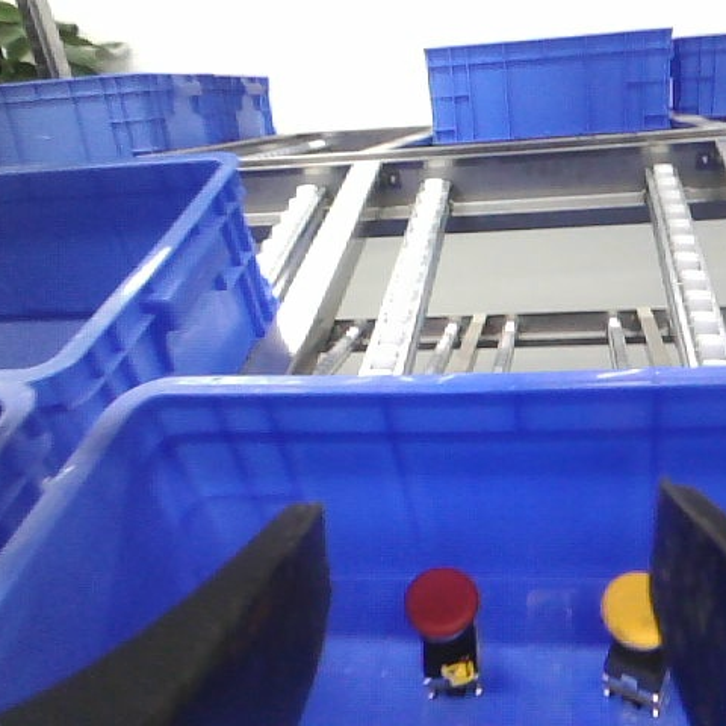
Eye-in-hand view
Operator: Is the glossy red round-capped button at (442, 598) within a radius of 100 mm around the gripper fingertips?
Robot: no
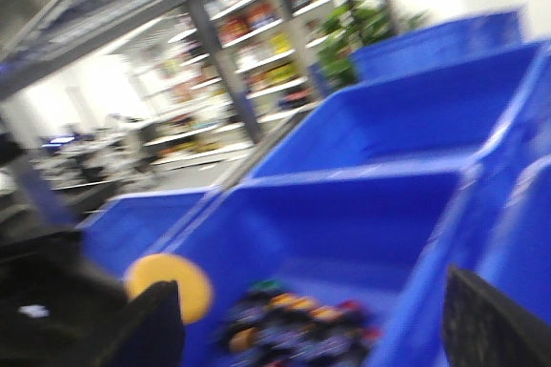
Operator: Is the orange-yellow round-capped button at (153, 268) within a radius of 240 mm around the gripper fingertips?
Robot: yes
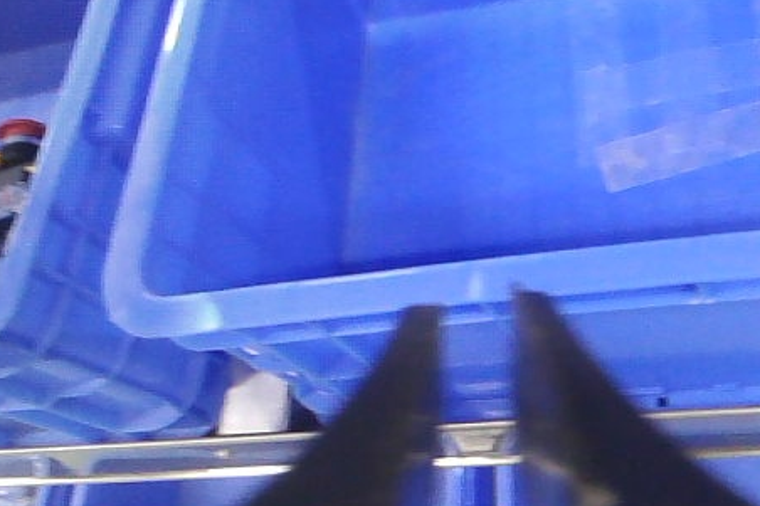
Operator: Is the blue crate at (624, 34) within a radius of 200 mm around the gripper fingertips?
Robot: no
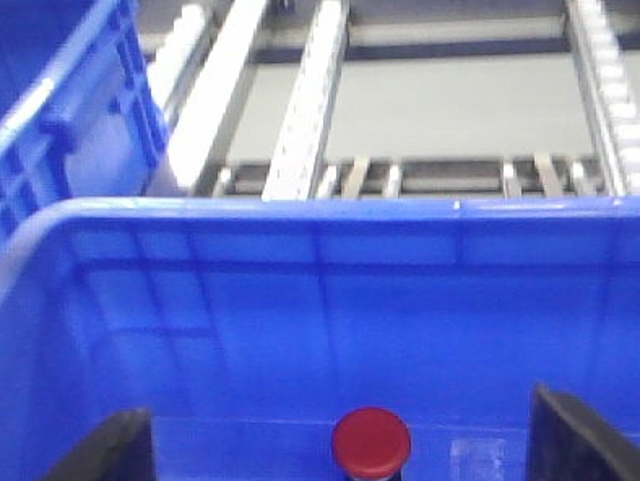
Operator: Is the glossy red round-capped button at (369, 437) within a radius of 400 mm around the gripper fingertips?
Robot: yes
